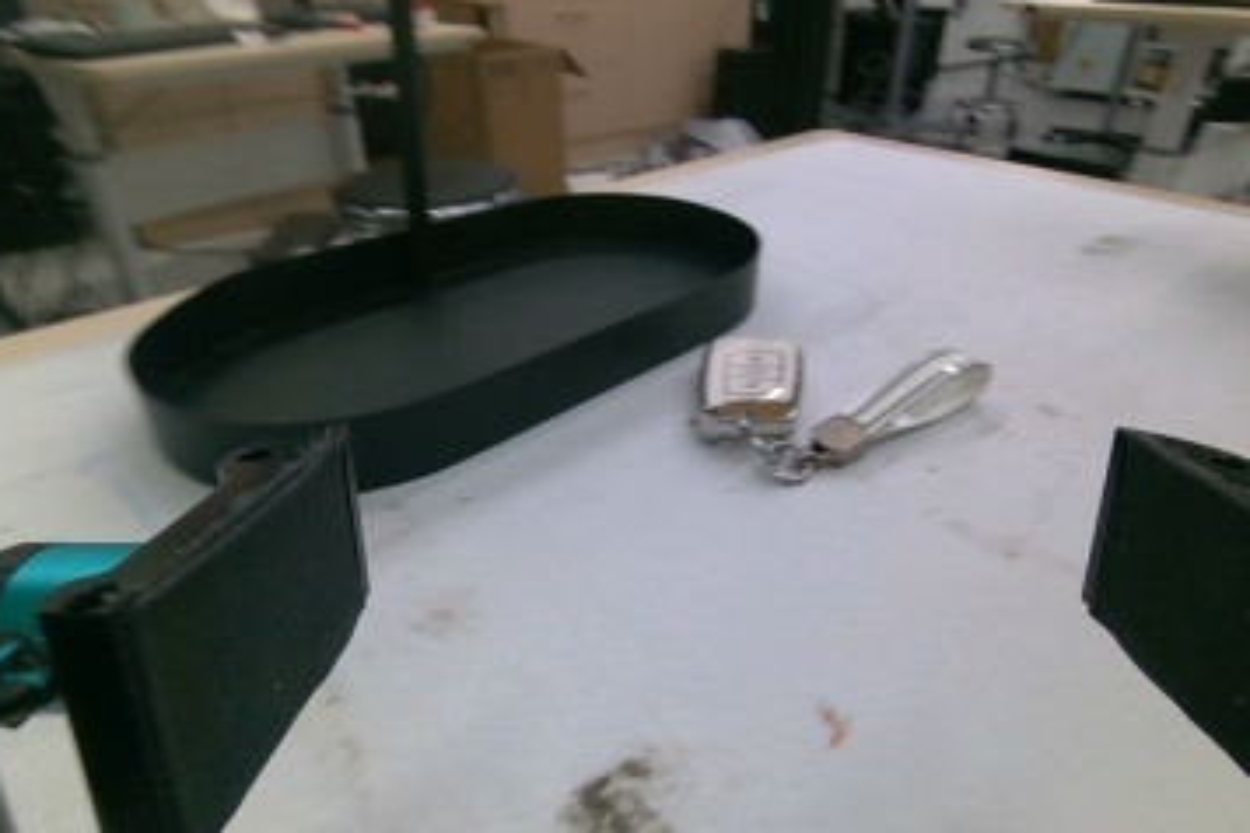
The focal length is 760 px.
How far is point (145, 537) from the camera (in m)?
0.24
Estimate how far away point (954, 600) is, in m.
0.22
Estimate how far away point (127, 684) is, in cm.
5.3
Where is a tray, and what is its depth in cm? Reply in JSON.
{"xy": [432, 334], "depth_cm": 35.6}
